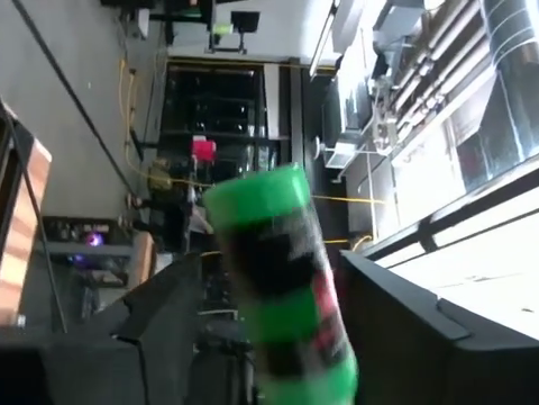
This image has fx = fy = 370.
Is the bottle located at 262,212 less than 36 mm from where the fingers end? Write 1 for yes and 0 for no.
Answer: 1
